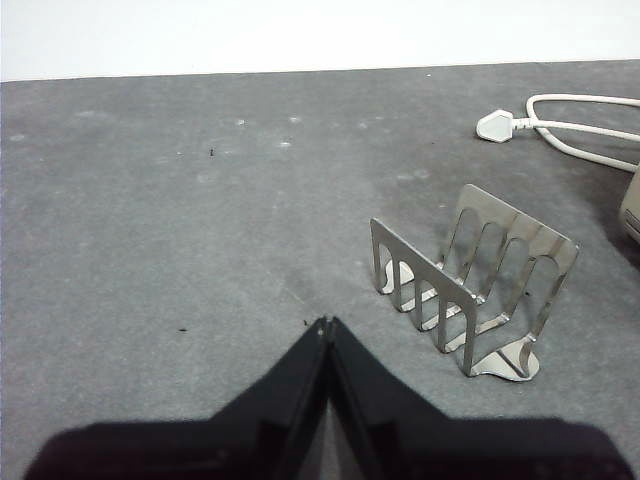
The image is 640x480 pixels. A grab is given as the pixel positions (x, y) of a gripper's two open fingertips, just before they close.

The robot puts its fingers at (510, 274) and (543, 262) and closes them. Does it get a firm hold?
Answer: Yes

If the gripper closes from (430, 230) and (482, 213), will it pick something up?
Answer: Yes

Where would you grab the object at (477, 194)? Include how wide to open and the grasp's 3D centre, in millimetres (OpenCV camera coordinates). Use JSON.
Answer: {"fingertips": [[485, 257], [514, 244]], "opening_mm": 26, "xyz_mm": [105, 6, 278]}

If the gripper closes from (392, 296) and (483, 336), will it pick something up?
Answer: No

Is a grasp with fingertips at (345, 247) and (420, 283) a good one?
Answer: No

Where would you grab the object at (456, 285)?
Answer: [[389, 321], [480, 309]]

